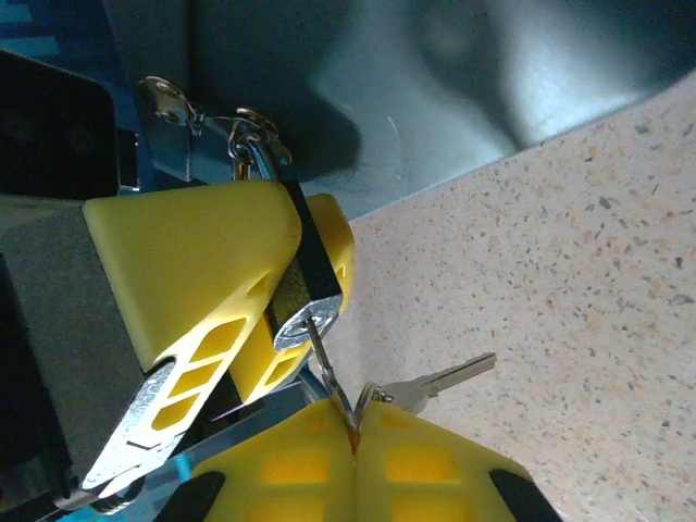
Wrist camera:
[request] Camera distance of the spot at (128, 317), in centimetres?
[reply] 7.4 cm
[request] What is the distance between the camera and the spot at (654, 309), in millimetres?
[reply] 140 mm
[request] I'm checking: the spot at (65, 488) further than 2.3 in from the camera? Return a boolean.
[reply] true
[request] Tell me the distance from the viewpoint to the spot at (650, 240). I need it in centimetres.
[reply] 13.5 cm
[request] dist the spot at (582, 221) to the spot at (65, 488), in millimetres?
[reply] 175 mm
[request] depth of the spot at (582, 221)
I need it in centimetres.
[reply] 15.6 cm
